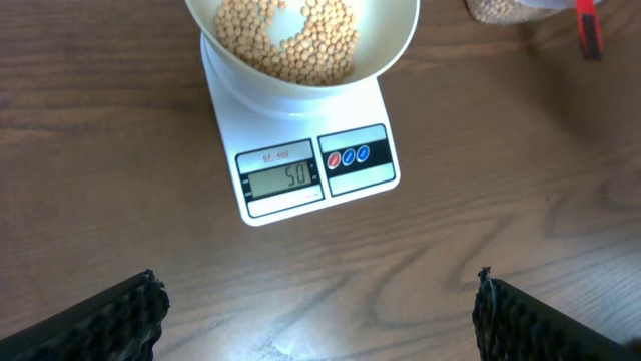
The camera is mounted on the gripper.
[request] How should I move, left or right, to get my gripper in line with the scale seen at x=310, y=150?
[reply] left
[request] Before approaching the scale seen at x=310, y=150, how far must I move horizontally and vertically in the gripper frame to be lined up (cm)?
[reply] Shift 1.0cm left and 3.0cm down.
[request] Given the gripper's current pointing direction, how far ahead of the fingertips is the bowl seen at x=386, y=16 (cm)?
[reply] 22.0cm in the pointing direction.
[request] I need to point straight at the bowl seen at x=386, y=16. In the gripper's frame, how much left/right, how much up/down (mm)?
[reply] You'd move 51mm right and 76mm up.
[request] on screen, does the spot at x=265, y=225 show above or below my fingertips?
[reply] In the 2D image, the spot at x=265, y=225 is above the fingertips.
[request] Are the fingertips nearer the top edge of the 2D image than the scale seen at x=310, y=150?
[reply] No.
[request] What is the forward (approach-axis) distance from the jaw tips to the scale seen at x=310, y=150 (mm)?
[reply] 198mm in the pointing direction.
